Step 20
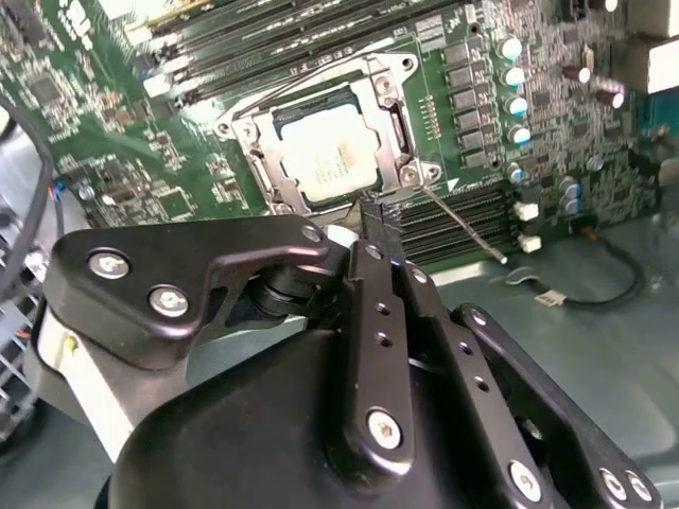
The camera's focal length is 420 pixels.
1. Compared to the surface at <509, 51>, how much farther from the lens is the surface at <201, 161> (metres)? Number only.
0.036
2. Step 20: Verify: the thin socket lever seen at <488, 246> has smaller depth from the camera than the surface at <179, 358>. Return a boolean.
False
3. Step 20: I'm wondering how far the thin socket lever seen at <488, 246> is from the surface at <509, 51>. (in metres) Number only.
0.102
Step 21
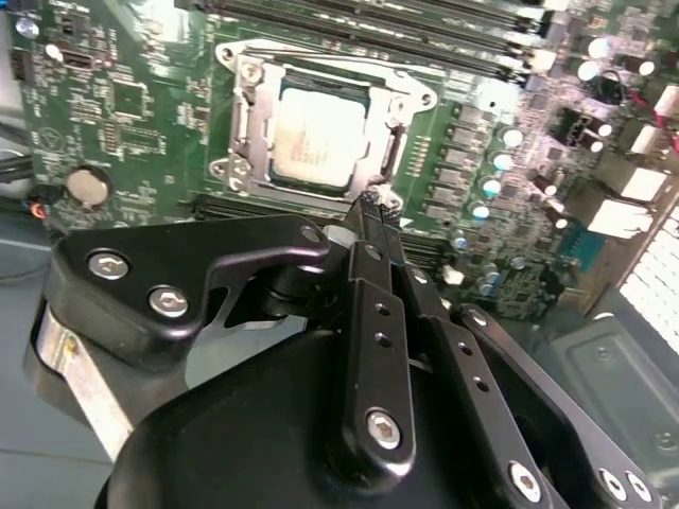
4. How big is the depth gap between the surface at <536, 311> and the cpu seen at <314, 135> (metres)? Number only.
0.065
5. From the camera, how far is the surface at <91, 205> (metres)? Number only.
0.224
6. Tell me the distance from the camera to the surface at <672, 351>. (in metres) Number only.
0.177
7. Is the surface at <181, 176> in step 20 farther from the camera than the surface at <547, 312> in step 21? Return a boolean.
False
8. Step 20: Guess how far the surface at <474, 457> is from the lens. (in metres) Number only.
0.068
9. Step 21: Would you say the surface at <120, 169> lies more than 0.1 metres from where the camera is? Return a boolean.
True
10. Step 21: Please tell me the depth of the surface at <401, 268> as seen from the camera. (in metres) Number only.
0.124
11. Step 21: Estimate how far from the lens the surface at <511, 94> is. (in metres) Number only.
0.198
